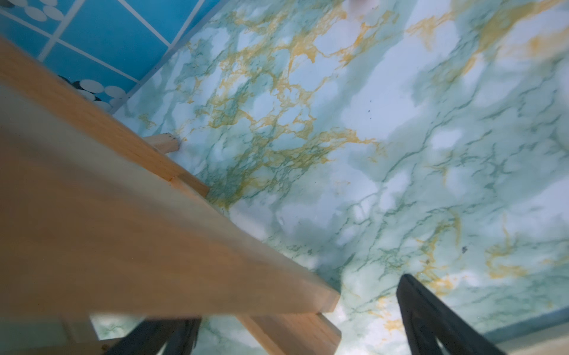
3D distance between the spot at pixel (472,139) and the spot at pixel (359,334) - 5.7 inches
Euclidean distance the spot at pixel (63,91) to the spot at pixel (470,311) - 10.3 inches
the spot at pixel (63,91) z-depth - 4.3 inches
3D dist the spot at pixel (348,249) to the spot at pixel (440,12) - 6.8 inches
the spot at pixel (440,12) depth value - 5.5 inches
